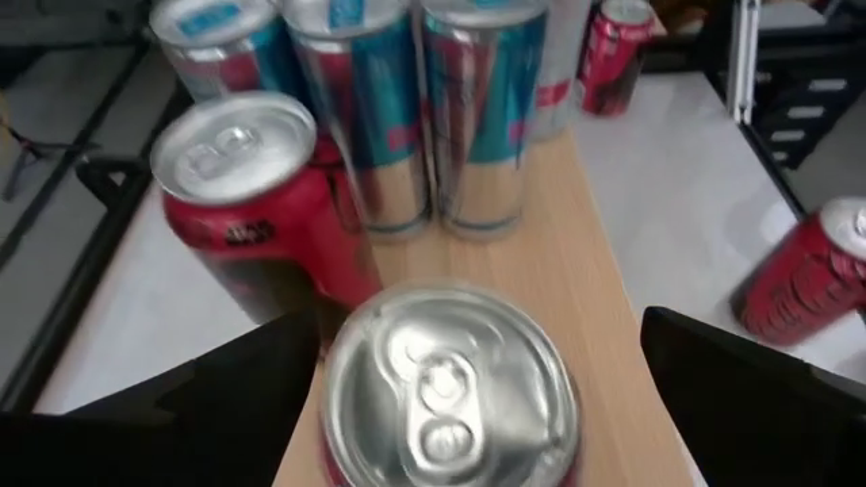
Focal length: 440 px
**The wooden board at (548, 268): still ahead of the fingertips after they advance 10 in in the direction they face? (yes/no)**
no

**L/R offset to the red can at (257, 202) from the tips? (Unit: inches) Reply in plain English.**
Seen from the wrist camera, the red can at (257, 202) is offset from the fingertips by 2.6 in to the left.

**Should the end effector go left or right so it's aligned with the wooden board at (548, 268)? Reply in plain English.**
To bring the tool in line with the wooden board at (548, 268), nudge it right.

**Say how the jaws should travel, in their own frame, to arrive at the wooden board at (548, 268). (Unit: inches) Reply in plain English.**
Using the gripper's own axes, the move from the fingertips to the wooden board at (548, 268) is 2.1 in to the right, 1.6 in down and 5.4 in forward.

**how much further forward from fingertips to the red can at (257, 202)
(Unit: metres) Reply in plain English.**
The gripper's remaining advance to be level with the red can at (257, 202) is 0.035 m.

